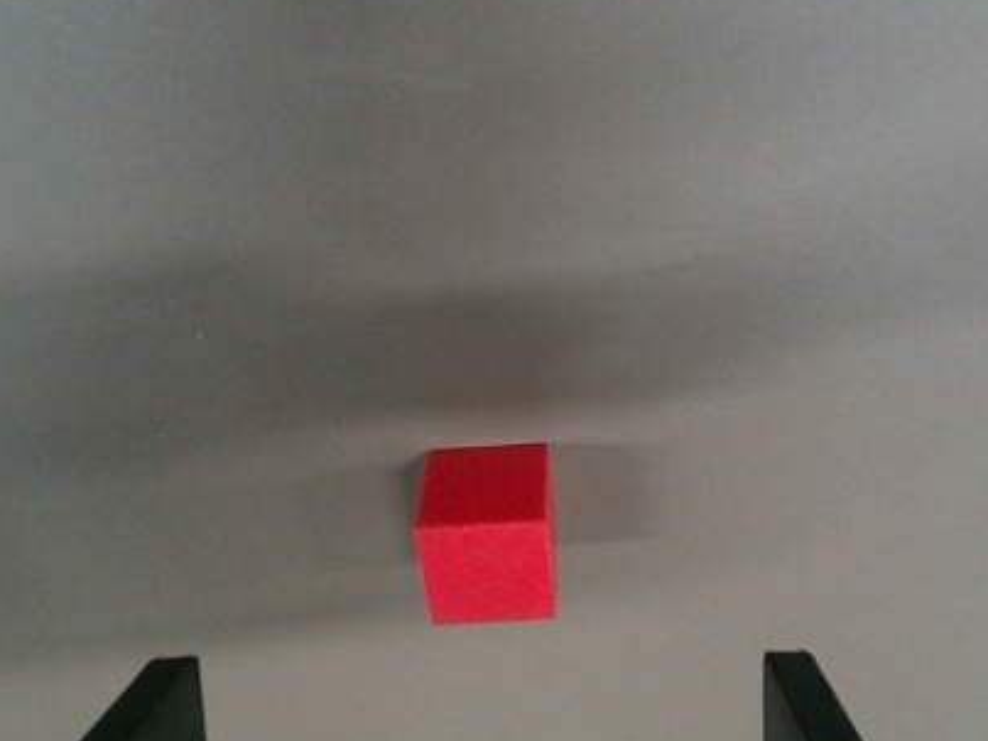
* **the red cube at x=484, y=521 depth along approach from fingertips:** 8.5 cm.
